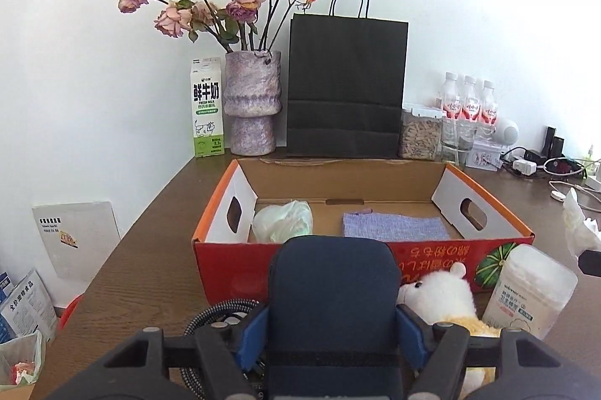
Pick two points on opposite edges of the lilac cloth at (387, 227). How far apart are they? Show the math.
Real size ≈ 14.4 cm
Edges: (341, 224), (448, 232)
Size in pixels = √((448 − 341)² + (232 − 224)²) = 107 px
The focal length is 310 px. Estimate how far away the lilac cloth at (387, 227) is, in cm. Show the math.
Distance from the camera = focal length × real size / size in pixels = 310 × 14.4 / 107 = 41.7 cm
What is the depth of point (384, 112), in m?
0.66
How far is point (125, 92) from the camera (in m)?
0.65
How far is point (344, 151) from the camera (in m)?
0.70
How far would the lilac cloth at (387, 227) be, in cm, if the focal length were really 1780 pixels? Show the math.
Distance from the camera = focal length × real size / size in pixels = 1780 × 14.4 / 107 = 239.6 cm
